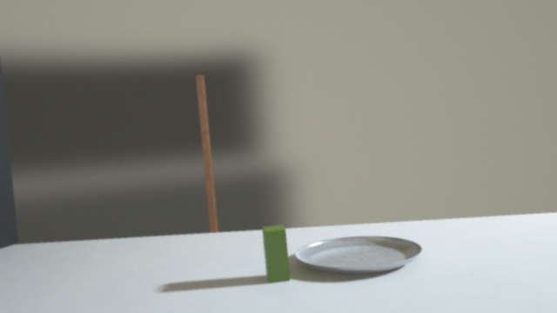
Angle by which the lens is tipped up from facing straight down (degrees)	89
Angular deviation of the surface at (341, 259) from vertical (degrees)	90
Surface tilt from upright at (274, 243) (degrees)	0
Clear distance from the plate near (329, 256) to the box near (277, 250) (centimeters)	1.8
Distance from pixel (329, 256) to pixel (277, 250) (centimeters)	11.5
